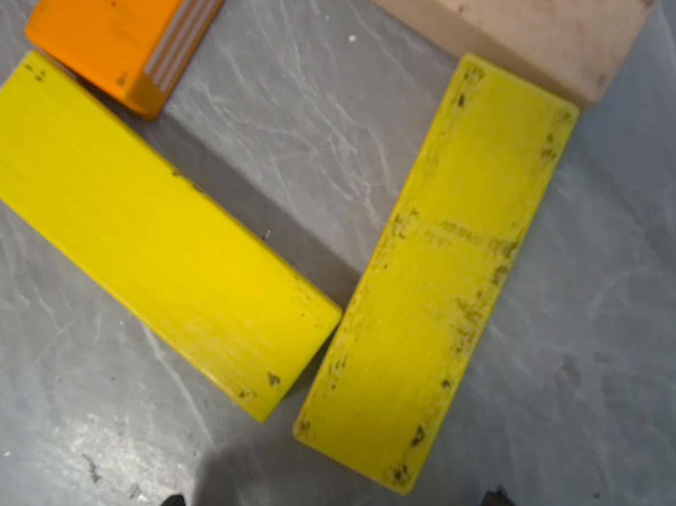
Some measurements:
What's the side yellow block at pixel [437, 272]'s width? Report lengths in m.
The side yellow block at pixel [437, 272]: about 0.029 m.
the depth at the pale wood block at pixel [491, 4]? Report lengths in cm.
Depth: 9.0 cm.
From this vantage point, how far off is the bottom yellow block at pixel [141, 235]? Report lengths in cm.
8.9 cm.
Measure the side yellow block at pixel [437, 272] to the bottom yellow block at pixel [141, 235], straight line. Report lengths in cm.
Close to 6.6 cm.
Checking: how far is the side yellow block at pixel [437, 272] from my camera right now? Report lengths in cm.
8.9 cm or so.
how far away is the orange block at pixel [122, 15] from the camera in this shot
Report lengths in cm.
Roughly 9.1 cm.
